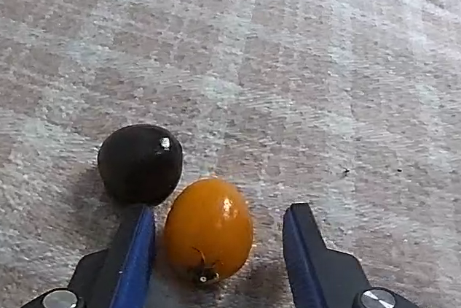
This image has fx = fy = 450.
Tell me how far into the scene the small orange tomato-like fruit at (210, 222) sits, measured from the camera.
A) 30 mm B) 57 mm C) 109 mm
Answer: C) 109 mm
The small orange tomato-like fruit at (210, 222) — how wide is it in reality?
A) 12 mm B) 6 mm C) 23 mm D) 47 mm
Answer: C) 23 mm
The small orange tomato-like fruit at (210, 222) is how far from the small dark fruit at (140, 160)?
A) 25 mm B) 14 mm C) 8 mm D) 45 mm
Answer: A) 25 mm
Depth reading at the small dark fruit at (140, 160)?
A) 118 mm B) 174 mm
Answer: A) 118 mm
